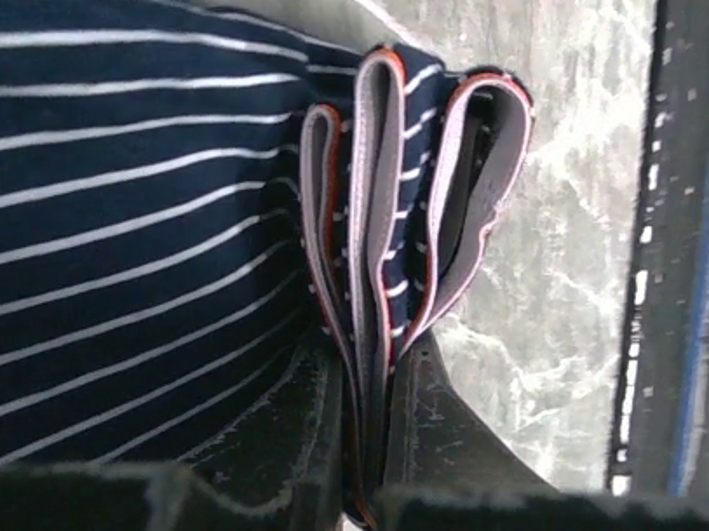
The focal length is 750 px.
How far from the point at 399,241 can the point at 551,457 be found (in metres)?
0.16

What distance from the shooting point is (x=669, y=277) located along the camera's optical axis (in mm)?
292

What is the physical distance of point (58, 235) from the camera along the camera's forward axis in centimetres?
11.4

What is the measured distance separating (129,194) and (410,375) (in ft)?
0.17

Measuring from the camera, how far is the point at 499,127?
4.78 inches

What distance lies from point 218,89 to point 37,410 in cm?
5.8

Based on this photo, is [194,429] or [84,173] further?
[194,429]

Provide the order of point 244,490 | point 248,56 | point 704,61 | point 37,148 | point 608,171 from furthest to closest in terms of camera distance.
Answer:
point 704,61, point 608,171, point 248,56, point 37,148, point 244,490

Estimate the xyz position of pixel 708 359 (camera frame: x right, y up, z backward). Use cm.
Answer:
(16.2, -4.3, -33.2)

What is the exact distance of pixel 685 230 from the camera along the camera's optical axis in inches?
11.59

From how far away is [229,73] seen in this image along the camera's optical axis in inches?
5.08

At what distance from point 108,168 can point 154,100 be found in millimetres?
13

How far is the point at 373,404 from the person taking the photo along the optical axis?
0.324 ft

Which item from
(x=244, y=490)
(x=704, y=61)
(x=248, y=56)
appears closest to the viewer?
(x=244, y=490)

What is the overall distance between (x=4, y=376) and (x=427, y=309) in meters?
0.06

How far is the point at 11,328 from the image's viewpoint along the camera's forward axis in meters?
0.11

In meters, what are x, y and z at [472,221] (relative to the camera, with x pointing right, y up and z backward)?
(0.020, 0.007, -0.123)

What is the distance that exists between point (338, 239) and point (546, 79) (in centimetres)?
11.3

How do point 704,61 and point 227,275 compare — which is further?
point 704,61

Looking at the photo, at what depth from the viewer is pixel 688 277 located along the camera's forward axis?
0.30 meters

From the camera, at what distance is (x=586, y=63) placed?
22.0 centimetres

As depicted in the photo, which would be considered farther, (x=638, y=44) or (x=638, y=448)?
(x=638, y=448)

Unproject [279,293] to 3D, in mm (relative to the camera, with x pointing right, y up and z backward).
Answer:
(-14, -5, -146)
